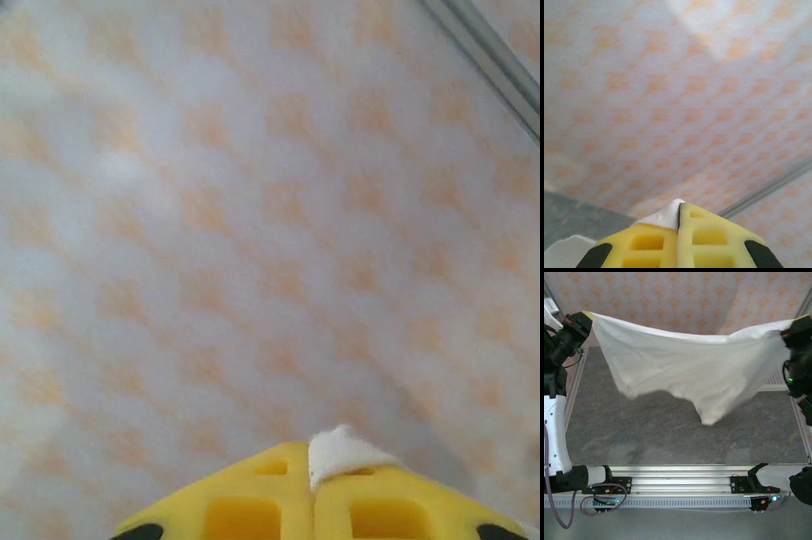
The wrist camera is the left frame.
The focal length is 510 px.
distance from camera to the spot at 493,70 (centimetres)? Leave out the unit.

54

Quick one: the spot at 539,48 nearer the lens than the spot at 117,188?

yes

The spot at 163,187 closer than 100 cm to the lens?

yes

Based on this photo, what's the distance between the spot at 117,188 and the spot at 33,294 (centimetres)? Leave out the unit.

15

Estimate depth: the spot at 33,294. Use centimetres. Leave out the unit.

60

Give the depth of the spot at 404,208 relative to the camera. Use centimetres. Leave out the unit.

60

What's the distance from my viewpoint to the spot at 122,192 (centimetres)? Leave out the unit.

58

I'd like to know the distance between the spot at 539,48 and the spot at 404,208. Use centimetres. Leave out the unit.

21

